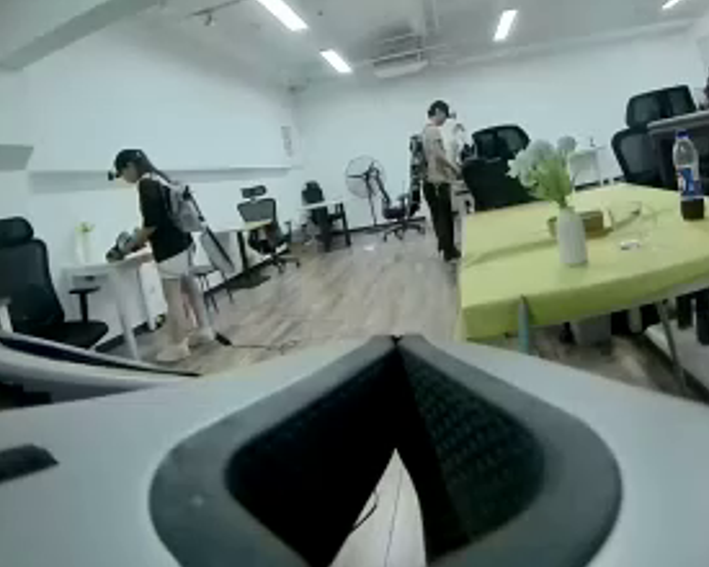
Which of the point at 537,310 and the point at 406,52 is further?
the point at 406,52

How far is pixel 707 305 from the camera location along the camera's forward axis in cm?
121.2

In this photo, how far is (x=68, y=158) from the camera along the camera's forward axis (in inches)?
106.43

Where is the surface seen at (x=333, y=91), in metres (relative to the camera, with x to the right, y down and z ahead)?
(-0.356, -2.814, 5.288)

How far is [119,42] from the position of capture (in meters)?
3.001

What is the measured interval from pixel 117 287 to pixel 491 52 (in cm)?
523.5

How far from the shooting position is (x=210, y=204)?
4549 mm

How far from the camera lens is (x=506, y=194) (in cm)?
186.7

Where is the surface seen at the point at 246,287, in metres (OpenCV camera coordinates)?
(-1.311, 0.078, 4.828)

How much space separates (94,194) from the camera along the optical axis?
300.3cm

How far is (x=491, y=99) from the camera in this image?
4.793 m

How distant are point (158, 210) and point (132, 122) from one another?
1.464 metres

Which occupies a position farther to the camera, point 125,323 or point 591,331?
point 125,323

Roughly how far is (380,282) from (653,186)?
2.727m

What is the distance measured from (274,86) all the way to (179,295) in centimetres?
453.2

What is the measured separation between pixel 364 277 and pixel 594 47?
14.894ft

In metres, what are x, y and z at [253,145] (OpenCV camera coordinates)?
(-1.516, -1.944, 5.390)

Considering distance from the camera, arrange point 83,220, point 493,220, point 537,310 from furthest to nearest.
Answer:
1. point 83,220
2. point 493,220
3. point 537,310

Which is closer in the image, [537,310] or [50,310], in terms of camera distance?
[537,310]

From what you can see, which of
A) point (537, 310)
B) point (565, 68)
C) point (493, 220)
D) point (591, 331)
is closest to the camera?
point (537, 310)

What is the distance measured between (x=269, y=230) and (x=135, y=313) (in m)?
2.073

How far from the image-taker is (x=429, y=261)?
14.245ft

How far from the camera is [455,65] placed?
474.0 cm
